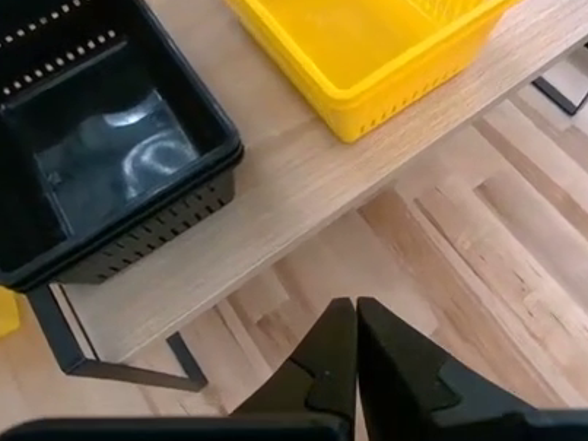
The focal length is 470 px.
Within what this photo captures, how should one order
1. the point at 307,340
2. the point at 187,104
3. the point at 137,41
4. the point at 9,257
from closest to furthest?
1. the point at 307,340
2. the point at 9,257
3. the point at 187,104
4. the point at 137,41

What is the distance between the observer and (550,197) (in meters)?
0.39

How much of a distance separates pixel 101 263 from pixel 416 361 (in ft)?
0.61

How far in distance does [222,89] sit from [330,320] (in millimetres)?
235

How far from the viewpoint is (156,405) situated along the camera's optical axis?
0.37m

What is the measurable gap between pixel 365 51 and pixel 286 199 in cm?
10.3

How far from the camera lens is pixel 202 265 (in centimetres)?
25.3

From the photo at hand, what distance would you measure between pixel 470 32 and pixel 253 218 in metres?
0.14

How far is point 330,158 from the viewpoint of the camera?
268 mm

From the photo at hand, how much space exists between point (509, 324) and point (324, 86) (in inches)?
10.10

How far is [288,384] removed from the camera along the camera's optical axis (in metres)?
0.07

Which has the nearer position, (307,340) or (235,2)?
(307,340)

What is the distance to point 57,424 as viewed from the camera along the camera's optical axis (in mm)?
36

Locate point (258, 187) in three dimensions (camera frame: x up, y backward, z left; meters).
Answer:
(0.018, -0.266, 0.019)

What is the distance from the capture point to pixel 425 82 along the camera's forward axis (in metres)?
0.25

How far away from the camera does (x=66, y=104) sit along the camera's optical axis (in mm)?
284

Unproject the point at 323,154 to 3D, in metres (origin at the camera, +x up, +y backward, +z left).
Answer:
(0.037, -0.269, -0.017)

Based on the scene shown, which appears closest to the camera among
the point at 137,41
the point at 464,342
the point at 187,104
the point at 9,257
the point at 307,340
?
the point at 307,340

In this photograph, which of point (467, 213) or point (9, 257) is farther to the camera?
point (467, 213)

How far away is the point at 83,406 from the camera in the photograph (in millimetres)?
380

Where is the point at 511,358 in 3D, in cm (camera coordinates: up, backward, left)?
(-10.4, -34.9, -16.5)

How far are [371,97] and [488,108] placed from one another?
96 mm
